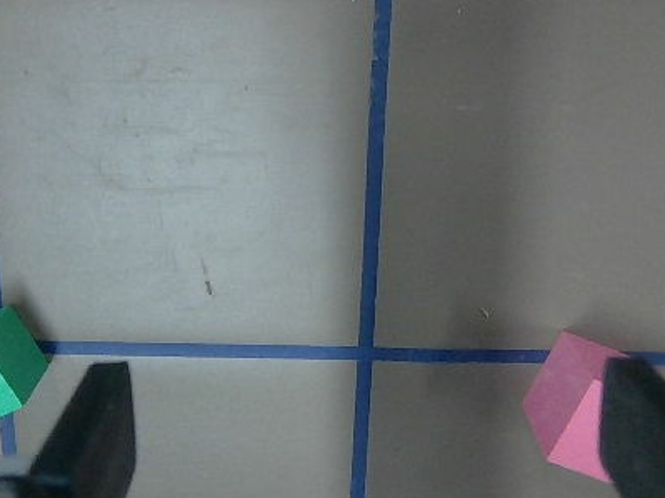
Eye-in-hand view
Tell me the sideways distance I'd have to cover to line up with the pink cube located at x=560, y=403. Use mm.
133 millimeters right
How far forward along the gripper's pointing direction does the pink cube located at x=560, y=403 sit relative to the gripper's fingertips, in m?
0.289 meters
